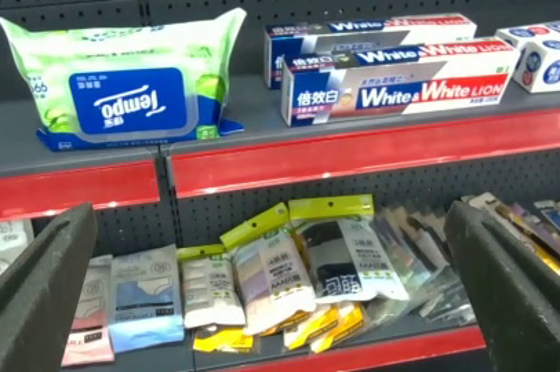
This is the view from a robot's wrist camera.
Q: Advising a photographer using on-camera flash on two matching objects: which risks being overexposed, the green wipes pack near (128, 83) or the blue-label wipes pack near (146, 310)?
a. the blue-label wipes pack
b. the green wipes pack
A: b.
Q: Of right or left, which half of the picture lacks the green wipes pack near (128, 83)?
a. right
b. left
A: a.
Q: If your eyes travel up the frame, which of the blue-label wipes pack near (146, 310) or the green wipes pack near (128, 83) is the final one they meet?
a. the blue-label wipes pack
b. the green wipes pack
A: b.
